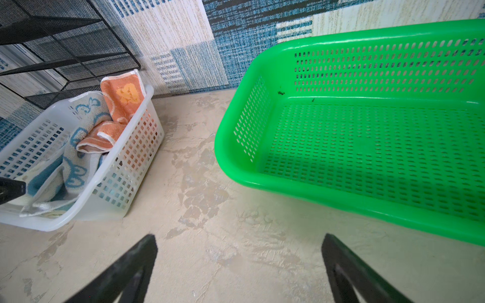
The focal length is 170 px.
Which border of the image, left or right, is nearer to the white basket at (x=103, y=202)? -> left
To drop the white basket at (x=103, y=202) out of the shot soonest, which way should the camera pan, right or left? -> right
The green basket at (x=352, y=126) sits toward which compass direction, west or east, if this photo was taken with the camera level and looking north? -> east
